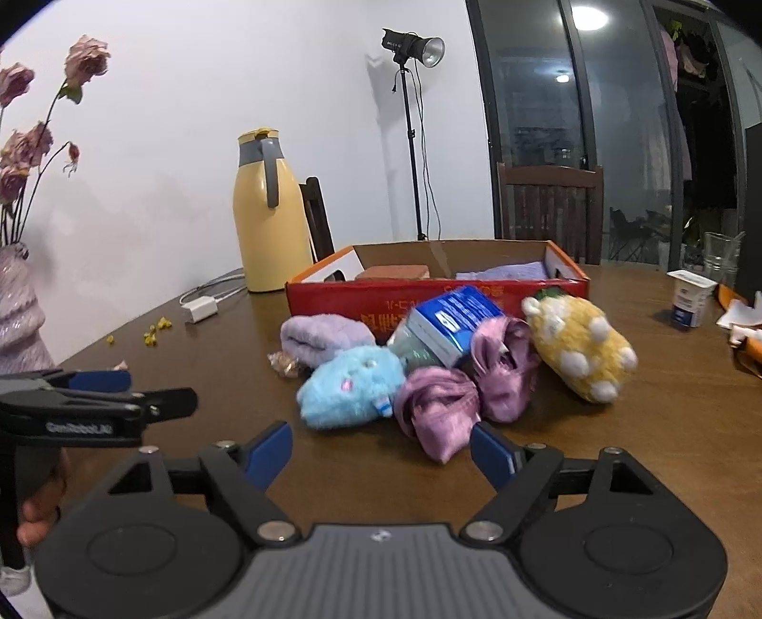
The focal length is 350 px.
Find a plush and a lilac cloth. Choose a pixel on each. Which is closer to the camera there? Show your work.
Plush: pixel (353, 390), depth: about 25.1 cm
Lilac cloth: pixel (318, 338), depth: about 32.4 cm
Compare the depths: 25.1 < 32.4
Closer to the camera: plush
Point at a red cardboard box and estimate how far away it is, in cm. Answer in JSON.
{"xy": [326, 289], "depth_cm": 38.1}
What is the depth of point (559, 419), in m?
0.241
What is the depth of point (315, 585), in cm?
4.2
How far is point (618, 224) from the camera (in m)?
1.705
